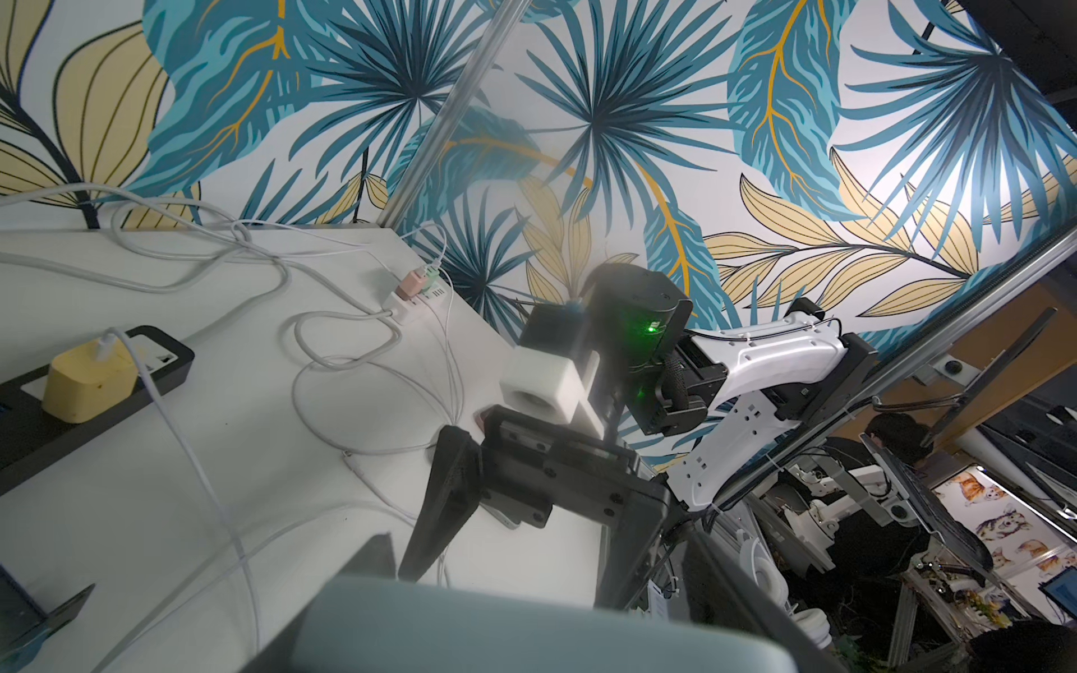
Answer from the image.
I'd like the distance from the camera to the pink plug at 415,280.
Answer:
Approx. 643 millimetres.
